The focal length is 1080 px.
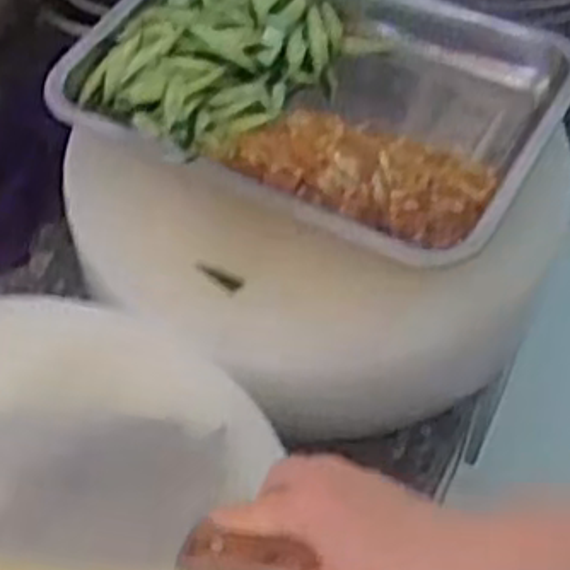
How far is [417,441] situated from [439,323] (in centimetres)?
11.4

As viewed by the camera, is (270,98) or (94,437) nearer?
(94,437)

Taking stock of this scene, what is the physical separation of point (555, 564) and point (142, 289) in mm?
343

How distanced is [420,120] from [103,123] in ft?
0.805

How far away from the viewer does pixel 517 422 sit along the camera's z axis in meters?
2.196

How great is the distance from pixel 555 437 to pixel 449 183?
157.3 centimetres

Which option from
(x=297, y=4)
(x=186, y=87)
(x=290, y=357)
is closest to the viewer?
(x=290, y=357)

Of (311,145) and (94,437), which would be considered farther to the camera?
(311,145)

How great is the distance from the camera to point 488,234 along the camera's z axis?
0.721 meters

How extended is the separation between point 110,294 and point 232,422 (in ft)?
0.458

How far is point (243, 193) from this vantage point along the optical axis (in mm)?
740

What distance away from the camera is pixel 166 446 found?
25.78 inches

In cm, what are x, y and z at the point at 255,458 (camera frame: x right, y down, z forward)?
(-1.8, 10.3, 64.3)

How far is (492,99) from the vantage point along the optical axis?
0.848 meters

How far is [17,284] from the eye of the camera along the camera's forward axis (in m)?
0.864

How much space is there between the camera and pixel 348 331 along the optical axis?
0.707m

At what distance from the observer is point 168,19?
82.6 centimetres

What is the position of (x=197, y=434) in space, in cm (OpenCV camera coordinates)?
(-5.4, 9.1, 66.0)

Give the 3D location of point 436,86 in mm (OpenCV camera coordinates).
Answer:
(118, -155, 858)

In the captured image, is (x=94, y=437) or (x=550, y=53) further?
(x=550, y=53)

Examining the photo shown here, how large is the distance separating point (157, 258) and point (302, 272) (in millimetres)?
100

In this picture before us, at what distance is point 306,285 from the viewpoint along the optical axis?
72.0 cm

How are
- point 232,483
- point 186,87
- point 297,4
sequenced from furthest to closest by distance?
point 297,4 > point 186,87 > point 232,483
